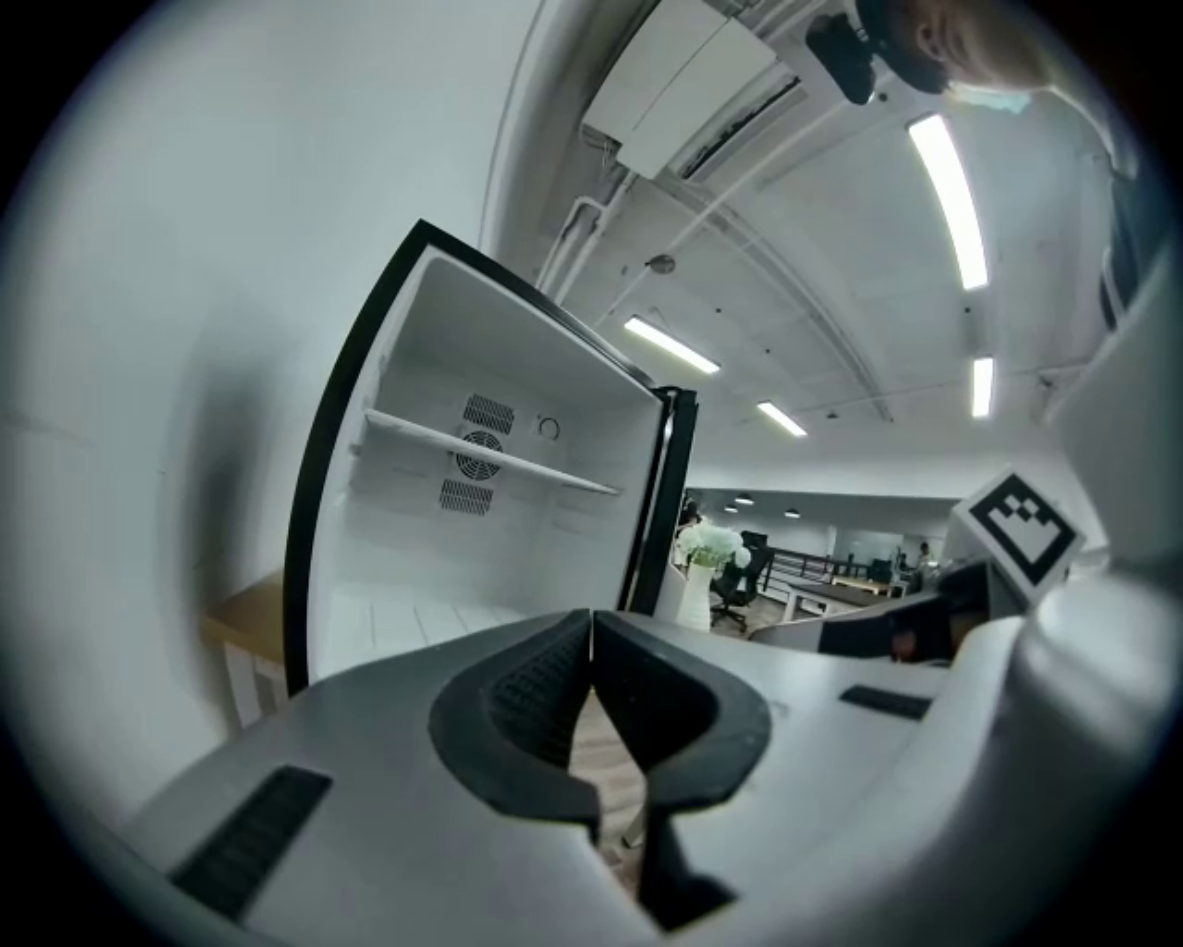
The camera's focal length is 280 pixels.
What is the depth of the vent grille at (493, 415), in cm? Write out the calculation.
Physical size ~ 8.7 cm
Edge pixels: (466, 405), (513, 422)
Apparent size = sqrt((513 - 466)**2 + (422 - 405)**2) = 50 px
Depth = focal length * physical size / apparent size = 280 * 8.7 / 50 = 48.7 cm
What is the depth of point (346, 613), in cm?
26.3
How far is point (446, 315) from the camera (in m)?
0.28
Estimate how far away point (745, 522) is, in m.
5.23
